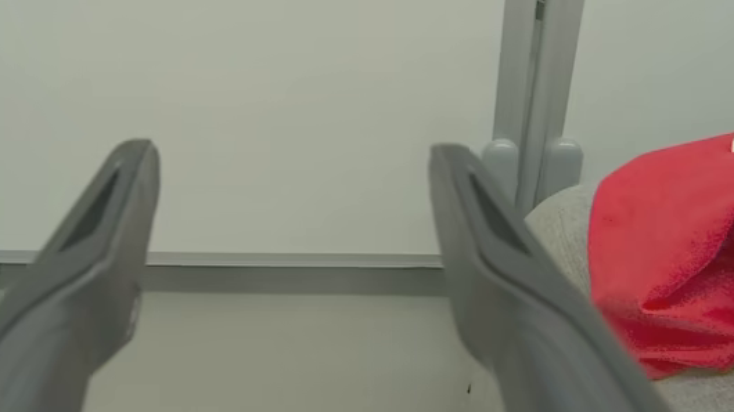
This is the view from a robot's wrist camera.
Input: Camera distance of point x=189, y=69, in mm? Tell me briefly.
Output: 712 mm from the camera.
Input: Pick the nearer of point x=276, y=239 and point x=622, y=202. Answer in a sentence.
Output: Point x=622, y=202 is the nearer one.
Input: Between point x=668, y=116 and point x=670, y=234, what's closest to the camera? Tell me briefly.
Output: point x=670, y=234
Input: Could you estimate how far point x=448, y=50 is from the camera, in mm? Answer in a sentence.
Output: I'd say 715 mm.
